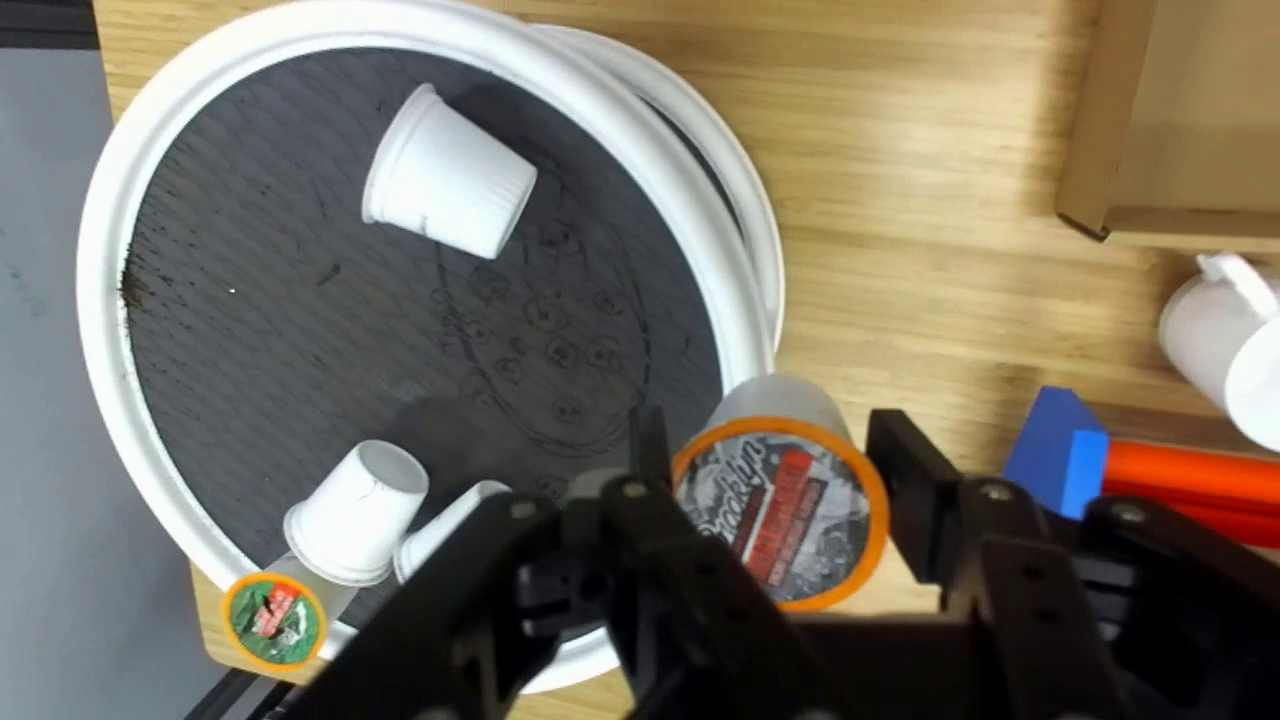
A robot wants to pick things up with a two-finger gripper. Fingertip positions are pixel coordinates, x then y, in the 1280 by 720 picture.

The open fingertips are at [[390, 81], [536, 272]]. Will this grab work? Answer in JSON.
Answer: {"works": true}

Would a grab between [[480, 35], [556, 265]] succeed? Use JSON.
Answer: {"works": false, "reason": "slips"}

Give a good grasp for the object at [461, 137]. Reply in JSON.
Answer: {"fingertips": [[428, 49], [505, 280]]}

